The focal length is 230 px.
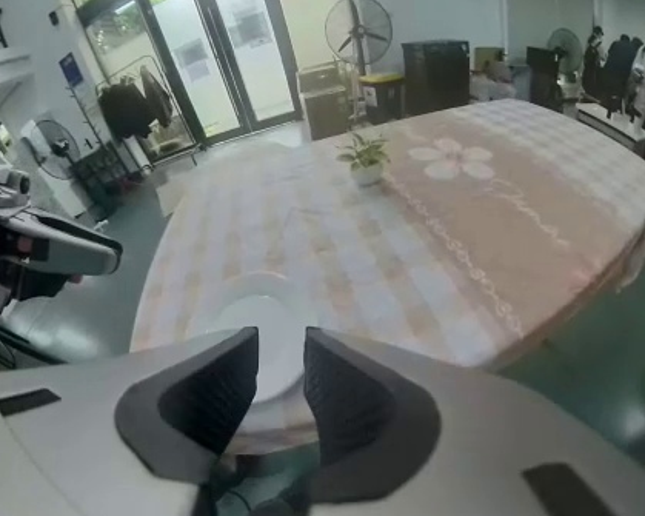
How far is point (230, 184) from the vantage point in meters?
0.496

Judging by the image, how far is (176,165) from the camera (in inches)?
99.01

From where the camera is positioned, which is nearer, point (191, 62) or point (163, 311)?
point (163, 311)

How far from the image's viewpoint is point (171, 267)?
0.340 meters

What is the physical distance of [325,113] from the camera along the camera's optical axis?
2212 mm

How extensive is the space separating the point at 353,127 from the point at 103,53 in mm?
3509

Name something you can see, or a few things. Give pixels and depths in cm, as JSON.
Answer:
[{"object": "plate", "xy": [242, 310], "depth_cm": 27.2}]

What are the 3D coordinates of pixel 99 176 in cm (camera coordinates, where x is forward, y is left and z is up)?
(206.0, 295.0, 96.0)

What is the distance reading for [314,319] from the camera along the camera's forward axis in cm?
24.8

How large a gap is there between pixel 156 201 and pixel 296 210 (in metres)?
2.321

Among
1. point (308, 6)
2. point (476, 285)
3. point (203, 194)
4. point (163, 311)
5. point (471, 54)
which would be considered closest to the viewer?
point (476, 285)

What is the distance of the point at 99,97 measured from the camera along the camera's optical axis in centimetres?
151.4

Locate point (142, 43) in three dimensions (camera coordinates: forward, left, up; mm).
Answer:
(1524, 2193, 2598)

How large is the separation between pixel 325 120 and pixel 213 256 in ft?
8.077

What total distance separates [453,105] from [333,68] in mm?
1516

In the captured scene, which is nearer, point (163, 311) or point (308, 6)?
point (163, 311)

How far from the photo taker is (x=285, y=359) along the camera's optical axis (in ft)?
0.742

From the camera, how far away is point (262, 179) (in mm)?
484
